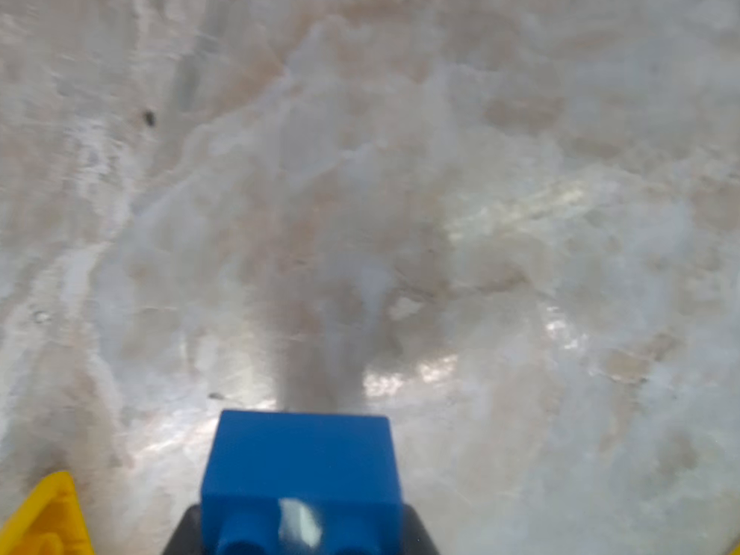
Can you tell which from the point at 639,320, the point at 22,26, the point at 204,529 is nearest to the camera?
the point at 204,529

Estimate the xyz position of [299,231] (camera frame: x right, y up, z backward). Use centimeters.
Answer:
(-1.8, 1.1, -12.4)

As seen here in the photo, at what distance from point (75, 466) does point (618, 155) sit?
0.544 ft

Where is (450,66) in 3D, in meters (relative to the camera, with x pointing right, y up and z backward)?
(0.017, 0.045, -0.114)

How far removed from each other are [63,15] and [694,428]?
183 millimetres

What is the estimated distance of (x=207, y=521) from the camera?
0.256 feet

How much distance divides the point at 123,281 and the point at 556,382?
11.5 cm

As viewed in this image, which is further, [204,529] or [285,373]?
[285,373]

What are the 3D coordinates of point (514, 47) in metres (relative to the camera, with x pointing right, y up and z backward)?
(0.031, 0.048, -0.113)

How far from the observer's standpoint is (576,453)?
14.4 cm

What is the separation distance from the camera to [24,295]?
0.127m

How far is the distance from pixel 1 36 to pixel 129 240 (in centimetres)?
5.5

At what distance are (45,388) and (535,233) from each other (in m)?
0.138

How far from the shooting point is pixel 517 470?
0.146 metres

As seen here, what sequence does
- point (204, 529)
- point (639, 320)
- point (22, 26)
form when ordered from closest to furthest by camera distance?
point (204, 529) → point (22, 26) → point (639, 320)

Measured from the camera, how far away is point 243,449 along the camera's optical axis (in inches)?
3.35

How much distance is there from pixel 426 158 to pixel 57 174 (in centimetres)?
9.3

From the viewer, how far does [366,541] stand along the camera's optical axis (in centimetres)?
7.9

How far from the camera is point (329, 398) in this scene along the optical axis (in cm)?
13.8

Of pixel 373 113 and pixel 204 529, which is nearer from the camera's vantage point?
pixel 204 529

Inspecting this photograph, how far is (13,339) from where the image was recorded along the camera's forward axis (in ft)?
0.428

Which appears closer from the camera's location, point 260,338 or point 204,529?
point 204,529

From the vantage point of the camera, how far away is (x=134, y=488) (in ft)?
0.478
